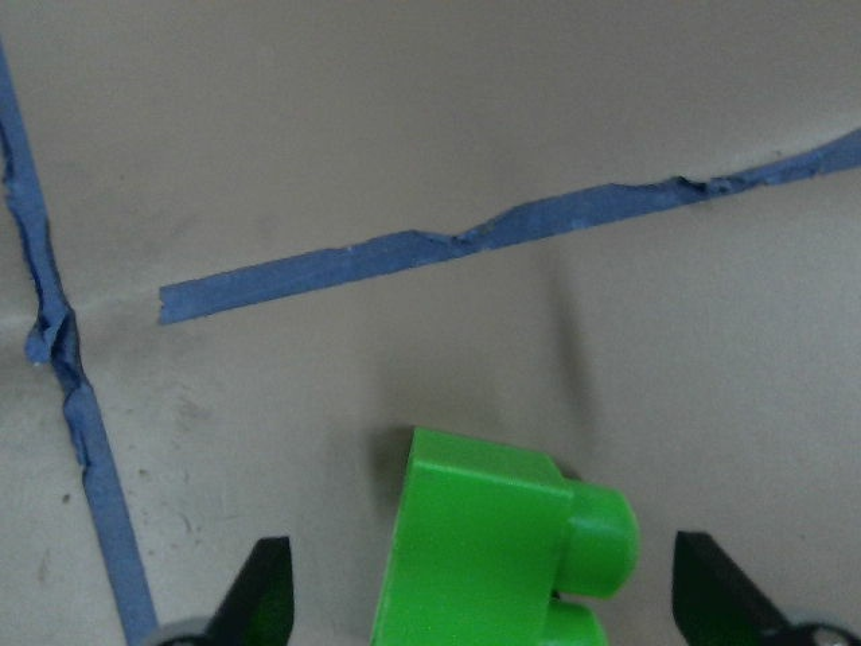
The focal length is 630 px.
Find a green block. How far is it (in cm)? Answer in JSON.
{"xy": [498, 532], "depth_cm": 14.0}
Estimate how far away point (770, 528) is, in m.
0.17
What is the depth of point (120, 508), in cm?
17.4
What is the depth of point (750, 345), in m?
0.17
